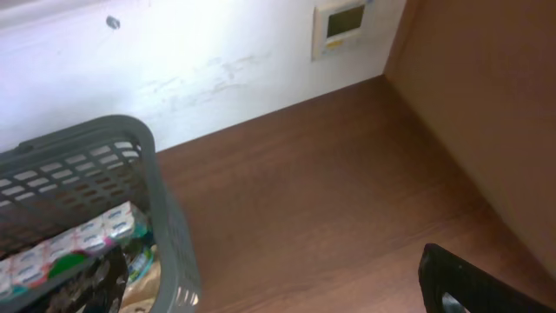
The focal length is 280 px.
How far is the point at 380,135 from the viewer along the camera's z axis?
0.69 metres

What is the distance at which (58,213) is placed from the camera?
19.55 inches

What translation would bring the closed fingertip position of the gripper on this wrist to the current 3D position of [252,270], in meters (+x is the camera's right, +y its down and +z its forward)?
(-0.045, 0.190, 0.454)

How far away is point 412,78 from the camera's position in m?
0.70

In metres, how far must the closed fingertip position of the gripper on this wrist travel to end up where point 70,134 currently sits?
0.42

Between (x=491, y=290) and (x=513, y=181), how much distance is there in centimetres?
61.8

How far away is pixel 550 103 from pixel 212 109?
2.006 ft

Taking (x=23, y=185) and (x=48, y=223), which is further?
(x=48, y=223)

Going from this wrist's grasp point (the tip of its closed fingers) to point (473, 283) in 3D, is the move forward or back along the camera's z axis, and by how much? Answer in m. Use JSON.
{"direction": "back", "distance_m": 0.026}

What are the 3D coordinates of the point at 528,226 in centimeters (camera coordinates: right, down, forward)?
(48.1, 13.5, 53.0)

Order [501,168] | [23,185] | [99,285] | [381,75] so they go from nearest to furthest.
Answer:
[99,285]
[23,185]
[501,168]
[381,75]

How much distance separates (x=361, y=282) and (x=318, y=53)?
1.589 ft

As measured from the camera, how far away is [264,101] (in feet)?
2.28

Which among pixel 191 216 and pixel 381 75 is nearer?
pixel 191 216

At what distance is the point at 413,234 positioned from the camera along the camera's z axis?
566 millimetres

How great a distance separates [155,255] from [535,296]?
694mm

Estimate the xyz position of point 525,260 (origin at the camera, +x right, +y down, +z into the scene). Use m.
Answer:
(0.475, 0.199, 0.531)

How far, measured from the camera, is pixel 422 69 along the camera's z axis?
0.66 meters

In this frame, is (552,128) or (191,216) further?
(191,216)

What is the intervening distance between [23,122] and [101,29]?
9.35 inches

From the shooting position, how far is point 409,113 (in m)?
0.71

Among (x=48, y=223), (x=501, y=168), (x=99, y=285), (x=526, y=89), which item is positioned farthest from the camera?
(x=501, y=168)

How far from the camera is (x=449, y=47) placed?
569 millimetres

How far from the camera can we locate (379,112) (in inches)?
28.31

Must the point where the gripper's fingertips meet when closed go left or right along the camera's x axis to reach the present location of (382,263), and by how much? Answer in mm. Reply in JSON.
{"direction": "right", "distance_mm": 207}

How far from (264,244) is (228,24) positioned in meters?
0.42

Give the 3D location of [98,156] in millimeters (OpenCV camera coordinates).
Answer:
(-275, 1, 435)
